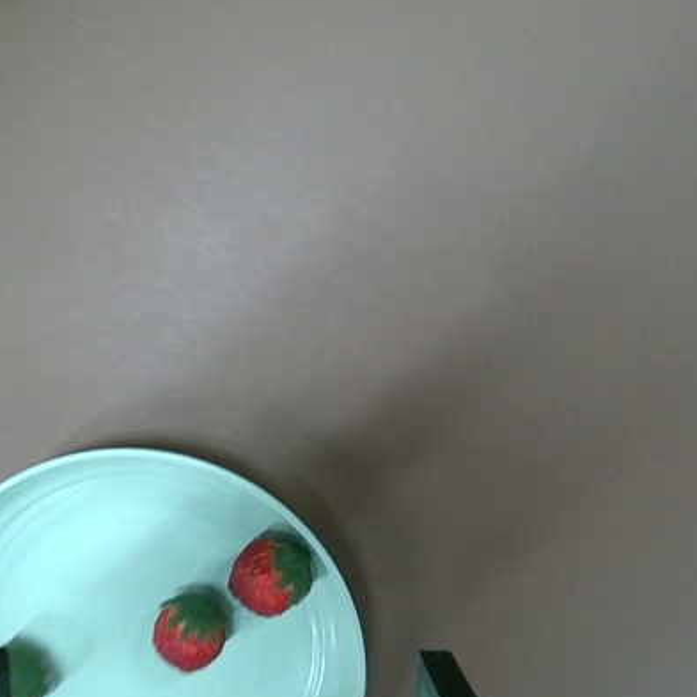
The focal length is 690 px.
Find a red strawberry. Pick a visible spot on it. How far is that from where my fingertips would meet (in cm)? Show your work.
Where the fingertips would meet: pixel (216, 664), depth ~ 16.4 cm
Red strawberry: pixel (272, 575), depth ~ 27.5 cm
Ahead = object depth - fingertip depth = 27.5 - 16.4 = 11.1 cm
Right of the fingertips ~ 1.6 cm
Down from the fingertips ~ 0.6 cm
Total distance = sqrt(ahead**2 + right**2 + down**2) = sqrt(11.1**2 + 1.6**2 + 0.6**2) = 11.2 cm
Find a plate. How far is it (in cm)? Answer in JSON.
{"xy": [70, 556], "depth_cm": 30.3}
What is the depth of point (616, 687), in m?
0.307
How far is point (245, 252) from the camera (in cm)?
28.5
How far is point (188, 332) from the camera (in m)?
0.291
